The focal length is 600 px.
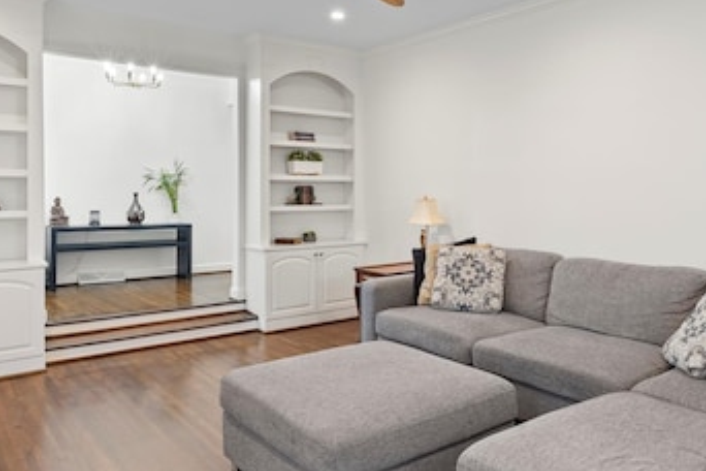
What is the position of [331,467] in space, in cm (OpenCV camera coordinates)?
(-7, 81, 221)

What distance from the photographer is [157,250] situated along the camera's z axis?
343 inches

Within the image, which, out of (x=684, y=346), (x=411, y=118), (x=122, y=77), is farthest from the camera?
(x=122, y=77)

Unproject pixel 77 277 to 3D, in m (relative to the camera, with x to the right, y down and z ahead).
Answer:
(-3.50, 0.51, 8.17)

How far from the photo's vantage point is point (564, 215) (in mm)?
4243

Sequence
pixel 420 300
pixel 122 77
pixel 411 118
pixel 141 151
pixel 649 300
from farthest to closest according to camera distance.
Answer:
pixel 141 151 → pixel 122 77 → pixel 411 118 → pixel 420 300 → pixel 649 300

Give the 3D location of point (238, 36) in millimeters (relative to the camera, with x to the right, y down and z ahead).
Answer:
(-1067, -1893, 5691)

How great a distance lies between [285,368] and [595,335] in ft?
5.83

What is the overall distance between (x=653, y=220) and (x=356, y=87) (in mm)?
3454

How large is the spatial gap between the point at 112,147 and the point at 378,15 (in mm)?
5167

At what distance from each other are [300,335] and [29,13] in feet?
10.8

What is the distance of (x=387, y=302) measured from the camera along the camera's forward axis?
171 inches

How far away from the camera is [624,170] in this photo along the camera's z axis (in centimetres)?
383

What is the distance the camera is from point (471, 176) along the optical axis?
501cm

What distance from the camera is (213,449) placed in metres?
3.29

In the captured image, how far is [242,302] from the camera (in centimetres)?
611

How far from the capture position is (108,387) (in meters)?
4.27

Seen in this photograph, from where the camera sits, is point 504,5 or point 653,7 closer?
point 653,7

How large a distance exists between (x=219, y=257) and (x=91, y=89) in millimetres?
2901

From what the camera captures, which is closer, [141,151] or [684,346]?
[684,346]

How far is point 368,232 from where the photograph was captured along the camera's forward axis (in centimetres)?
629

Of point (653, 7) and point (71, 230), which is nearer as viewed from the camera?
point (653, 7)

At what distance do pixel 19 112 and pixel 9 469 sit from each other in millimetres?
2638
